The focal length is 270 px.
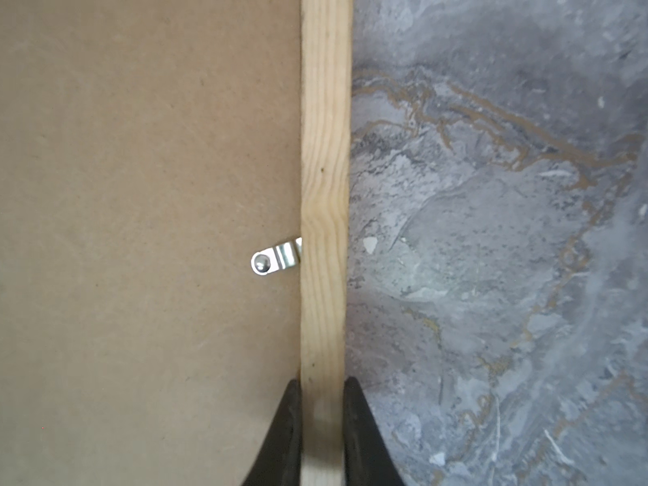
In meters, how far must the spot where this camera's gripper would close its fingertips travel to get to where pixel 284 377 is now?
0.01

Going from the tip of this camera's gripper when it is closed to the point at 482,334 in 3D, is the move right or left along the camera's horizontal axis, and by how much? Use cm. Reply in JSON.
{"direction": "right", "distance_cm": 6.1}

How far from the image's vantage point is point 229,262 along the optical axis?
96mm

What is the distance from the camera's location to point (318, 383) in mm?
82

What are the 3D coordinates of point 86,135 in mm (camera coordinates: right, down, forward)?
(-82, -35, 92)

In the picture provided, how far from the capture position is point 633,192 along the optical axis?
3.65 inches

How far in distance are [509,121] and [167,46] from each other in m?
0.12

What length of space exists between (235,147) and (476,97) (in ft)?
0.27

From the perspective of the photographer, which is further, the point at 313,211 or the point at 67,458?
the point at 67,458

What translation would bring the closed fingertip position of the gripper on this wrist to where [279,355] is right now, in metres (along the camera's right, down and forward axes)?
(-0.014, -0.010, 0.004)

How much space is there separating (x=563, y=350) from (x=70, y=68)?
197 millimetres

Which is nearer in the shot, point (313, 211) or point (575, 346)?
point (313, 211)

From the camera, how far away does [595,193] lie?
9.4 cm

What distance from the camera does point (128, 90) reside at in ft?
0.29

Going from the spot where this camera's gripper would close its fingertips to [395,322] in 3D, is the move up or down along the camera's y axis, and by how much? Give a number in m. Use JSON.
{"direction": "up", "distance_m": 0.021}

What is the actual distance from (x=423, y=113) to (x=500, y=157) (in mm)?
30

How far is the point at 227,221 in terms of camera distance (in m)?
0.09

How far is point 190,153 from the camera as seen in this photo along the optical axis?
0.301 feet

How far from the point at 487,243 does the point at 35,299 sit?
0.552ft

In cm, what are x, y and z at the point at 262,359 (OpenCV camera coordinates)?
(-2.3, 4.0, 10.0)

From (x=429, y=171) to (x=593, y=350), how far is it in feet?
0.28

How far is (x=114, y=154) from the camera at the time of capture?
93mm

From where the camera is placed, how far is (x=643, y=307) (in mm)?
98

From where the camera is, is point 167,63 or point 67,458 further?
point 67,458

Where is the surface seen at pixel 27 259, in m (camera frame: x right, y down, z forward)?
(-0.109, 0.006, 0.099)
